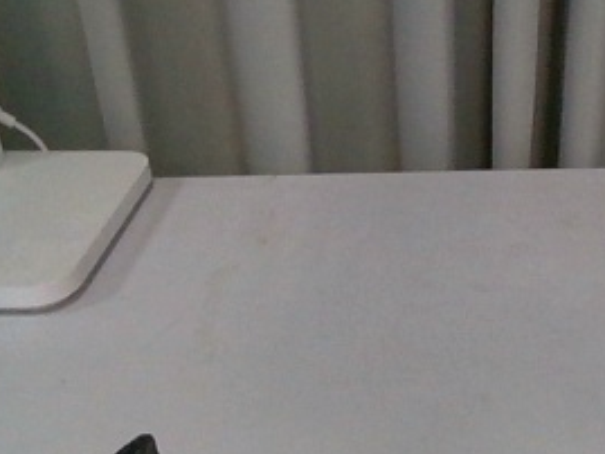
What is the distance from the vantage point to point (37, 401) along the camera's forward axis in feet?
1.33

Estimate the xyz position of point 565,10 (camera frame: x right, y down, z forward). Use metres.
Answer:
(0.168, -0.139, 0.559)

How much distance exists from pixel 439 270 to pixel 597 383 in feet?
0.38

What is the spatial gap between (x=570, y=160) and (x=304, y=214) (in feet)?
0.63

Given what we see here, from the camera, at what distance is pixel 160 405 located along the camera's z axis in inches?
15.53

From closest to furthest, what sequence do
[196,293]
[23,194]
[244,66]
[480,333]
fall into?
[480,333] → [196,293] → [23,194] → [244,66]

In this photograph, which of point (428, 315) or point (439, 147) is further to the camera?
point (439, 147)

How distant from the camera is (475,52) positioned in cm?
58.2

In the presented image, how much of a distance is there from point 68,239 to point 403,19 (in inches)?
9.54

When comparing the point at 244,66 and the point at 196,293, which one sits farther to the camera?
the point at 244,66

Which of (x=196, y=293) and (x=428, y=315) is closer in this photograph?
(x=428, y=315)

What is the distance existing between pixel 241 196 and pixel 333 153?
0.335 ft

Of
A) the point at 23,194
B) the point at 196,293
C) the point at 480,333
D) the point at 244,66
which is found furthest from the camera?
the point at 244,66

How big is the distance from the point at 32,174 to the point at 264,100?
14.9cm

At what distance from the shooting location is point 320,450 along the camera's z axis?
1.175 feet

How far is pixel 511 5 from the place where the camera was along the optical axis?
541 millimetres

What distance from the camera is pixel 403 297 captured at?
0.45 meters

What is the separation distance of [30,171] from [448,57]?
0.27 metres

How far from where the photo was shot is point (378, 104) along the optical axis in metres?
0.61

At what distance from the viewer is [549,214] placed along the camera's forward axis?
0.51m

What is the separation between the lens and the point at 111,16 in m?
0.58

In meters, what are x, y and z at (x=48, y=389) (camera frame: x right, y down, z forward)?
(-0.110, 0.072, 0.411)

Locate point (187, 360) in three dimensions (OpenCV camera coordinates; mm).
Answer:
(-51, 61, 420)
